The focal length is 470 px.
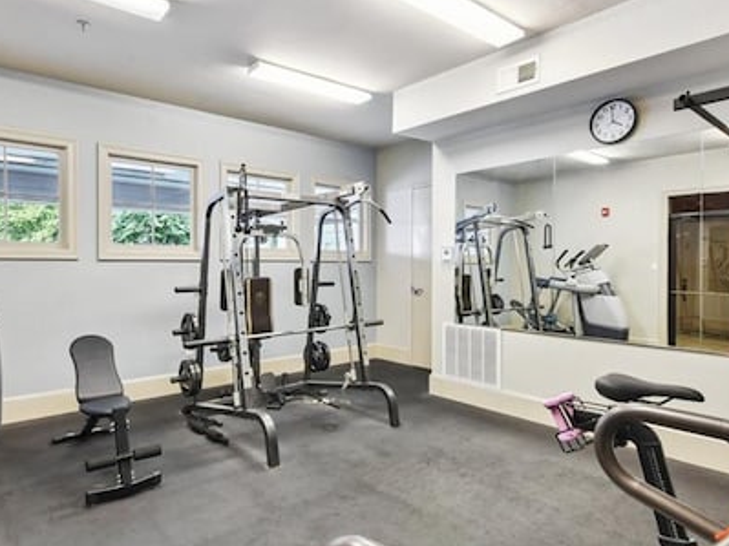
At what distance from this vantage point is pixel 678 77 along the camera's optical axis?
3493 mm

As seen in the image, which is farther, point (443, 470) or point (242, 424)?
point (242, 424)

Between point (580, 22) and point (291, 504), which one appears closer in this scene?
point (291, 504)

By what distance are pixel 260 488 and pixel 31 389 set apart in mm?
2609

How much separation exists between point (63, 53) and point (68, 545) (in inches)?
141

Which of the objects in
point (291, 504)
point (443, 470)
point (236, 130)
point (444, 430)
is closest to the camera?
point (291, 504)

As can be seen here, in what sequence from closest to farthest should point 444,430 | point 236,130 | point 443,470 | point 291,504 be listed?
point 291,504 < point 443,470 < point 444,430 < point 236,130

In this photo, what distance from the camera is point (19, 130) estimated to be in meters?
4.03

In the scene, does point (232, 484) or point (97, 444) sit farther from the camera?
point (97, 444)

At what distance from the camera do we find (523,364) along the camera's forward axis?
443 centimetres

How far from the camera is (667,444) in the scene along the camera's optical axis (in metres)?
3.57

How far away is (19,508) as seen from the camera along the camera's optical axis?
261cm

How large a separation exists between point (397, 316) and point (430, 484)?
3800mm

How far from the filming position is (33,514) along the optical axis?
2.56m

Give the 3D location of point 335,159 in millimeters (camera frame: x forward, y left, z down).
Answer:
(6536, 424, -1580)

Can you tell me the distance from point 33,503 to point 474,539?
8.22ft

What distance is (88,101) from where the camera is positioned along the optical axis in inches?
173

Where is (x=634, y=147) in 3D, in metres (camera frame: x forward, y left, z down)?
(3.80, -2.11, -0.99)

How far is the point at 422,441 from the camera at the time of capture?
378 cm

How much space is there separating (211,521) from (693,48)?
3.99m

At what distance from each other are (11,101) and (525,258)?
193 inches

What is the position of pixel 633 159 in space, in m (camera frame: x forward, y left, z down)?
(3.84, -2.12, -0.90)

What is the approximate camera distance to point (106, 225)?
4.50 meters
